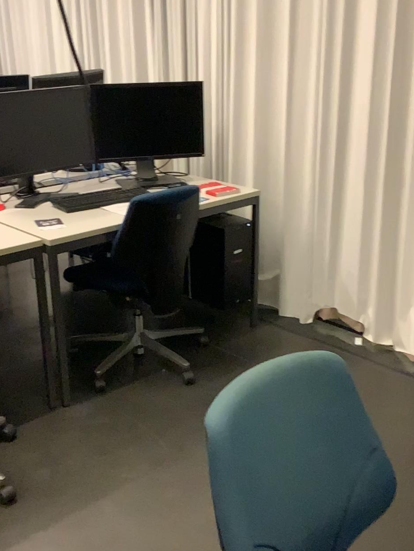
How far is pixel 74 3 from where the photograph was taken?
14.8ft

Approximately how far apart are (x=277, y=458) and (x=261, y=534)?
0.13 metres

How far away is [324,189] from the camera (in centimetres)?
343

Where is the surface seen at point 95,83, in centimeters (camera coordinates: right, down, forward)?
(-53, -92, 341)

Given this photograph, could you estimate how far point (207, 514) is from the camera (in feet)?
7.55

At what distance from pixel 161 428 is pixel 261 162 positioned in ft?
5.21

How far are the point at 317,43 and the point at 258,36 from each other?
0.39 metres

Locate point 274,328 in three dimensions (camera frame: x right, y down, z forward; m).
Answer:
(0.35, 0.28, 3.71)

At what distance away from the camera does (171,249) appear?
2.98 metres

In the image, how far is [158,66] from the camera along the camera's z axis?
13.4 feet

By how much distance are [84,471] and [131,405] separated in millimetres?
489

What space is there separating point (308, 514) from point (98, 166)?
8.29 feet

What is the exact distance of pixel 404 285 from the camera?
3.21 metres

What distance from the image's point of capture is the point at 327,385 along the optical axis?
126 cm

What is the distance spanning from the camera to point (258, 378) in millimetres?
1150

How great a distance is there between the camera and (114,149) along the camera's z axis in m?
3.48

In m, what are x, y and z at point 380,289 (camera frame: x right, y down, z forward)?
(0.81, 0.06, 3.32)

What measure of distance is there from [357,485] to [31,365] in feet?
7.47
